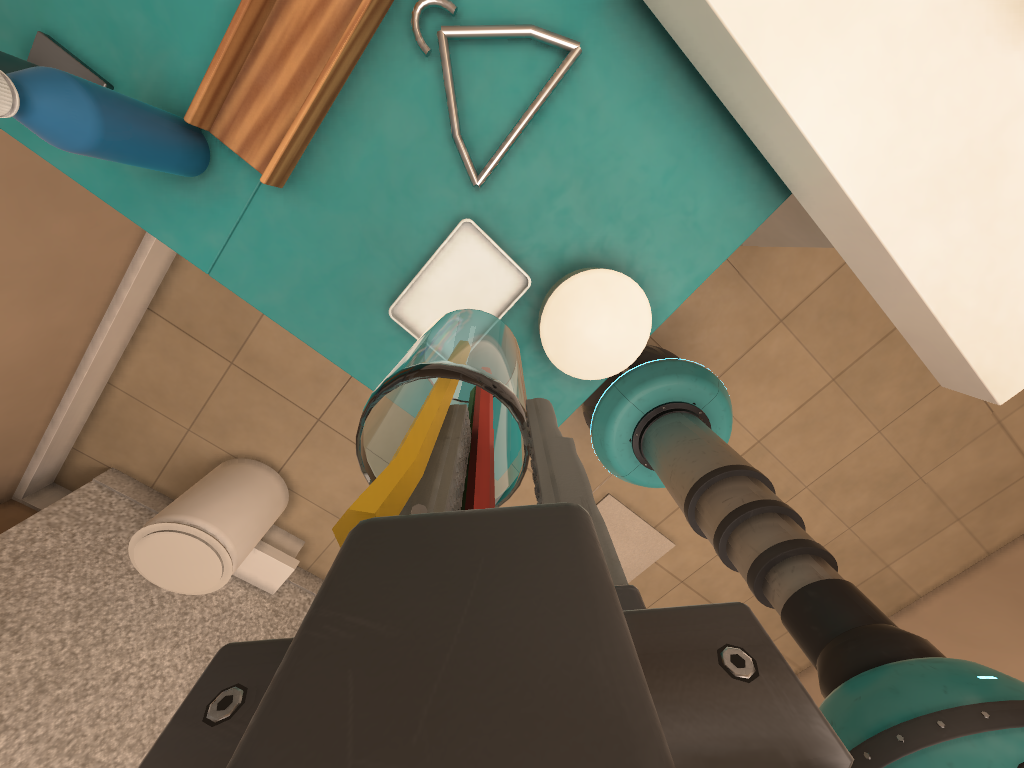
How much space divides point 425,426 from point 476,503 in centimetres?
3.0

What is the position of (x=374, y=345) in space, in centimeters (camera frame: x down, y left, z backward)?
(-4.6, 16.5, -44.9)

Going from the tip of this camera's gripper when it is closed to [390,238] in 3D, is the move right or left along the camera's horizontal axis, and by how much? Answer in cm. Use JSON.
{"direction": "left", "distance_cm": 12.6}

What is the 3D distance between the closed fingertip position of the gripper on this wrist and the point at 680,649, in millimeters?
122

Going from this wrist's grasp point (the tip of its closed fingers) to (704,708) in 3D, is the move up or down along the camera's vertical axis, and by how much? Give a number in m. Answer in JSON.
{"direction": "down", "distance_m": 0.023}

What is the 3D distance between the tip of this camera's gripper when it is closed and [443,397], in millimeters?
31

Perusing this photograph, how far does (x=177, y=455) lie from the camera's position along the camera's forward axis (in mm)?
1342

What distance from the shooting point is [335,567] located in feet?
0.136

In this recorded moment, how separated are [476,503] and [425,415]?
0.034 meters

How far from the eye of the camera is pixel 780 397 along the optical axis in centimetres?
133.6

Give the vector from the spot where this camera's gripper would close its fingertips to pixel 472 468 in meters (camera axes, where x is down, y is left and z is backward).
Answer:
(0.017, 0.009, 0.026)

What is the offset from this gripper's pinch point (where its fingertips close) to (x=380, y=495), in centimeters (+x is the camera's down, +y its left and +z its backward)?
(0.8, 2.1, 9.1)

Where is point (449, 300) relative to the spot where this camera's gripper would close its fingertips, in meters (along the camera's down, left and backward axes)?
(-0.111, 0.065, -0.263)

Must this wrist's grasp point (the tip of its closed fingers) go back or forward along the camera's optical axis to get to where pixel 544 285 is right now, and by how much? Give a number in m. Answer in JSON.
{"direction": "forward", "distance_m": 0.263}

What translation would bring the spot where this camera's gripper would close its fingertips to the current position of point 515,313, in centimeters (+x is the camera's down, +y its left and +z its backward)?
(-9.8, -1.0, -27.3)

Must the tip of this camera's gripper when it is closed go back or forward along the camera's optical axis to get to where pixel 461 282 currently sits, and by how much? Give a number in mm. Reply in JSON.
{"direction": "forward", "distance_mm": 256}

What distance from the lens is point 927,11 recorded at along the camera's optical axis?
289 mm

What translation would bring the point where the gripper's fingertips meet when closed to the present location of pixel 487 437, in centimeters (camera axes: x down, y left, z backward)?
(0.8, 0.4, 0.6)

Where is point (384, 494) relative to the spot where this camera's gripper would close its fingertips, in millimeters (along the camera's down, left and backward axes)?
(8, 20, 90)

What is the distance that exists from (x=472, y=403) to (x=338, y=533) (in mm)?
159
